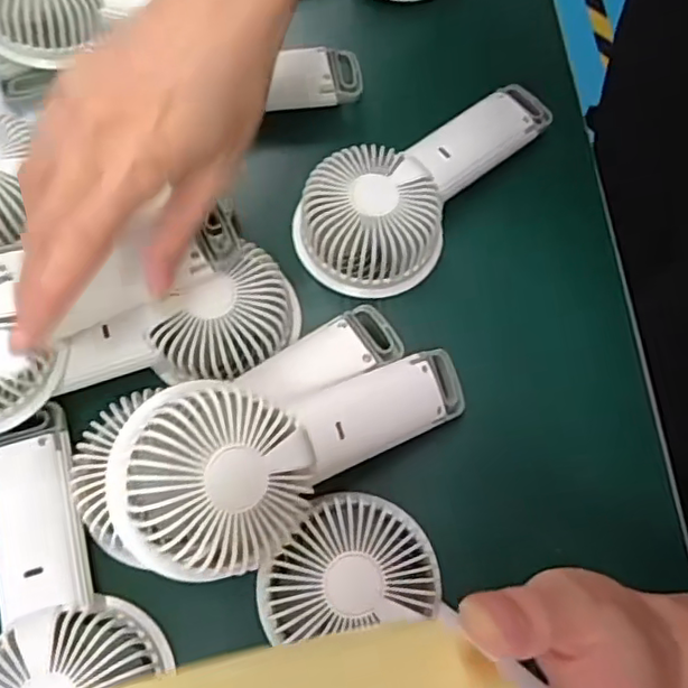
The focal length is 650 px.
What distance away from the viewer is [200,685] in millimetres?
160

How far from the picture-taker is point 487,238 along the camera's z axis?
43.5 cm

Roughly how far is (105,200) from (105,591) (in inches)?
7.70

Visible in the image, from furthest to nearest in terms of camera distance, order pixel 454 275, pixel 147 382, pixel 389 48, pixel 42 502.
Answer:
pixel 389 48
pixel 454 275
pixel 147 382
pixel 42 502

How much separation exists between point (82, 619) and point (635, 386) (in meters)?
0.318

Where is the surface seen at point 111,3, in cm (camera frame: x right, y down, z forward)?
(-14.8, -21.6, 41.3)

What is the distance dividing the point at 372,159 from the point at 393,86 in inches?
4.88

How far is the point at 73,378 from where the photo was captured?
0.346m

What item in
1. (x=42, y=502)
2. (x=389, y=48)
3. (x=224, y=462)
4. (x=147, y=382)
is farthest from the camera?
(x=389, y=48)

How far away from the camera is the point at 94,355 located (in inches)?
13.52

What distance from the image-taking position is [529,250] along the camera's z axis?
0.432m

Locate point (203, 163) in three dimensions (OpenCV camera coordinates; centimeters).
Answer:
(-6.0, -7.8, 27.9)

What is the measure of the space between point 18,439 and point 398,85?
1.147 ft

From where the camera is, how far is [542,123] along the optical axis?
41.8 cm

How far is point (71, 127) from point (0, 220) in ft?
0.443

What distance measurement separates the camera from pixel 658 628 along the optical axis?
0.238 meters

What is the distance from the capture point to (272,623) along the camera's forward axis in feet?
0.962

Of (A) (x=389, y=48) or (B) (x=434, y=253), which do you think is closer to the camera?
(B) (x=434, y=253)

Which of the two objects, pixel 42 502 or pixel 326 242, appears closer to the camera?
pixel 42 502

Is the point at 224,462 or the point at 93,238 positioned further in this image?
the point at 224,462

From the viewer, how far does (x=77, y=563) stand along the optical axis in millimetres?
306

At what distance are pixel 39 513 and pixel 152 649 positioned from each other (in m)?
0.084

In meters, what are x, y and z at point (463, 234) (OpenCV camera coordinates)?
(0.080, -0.073, 0.436)
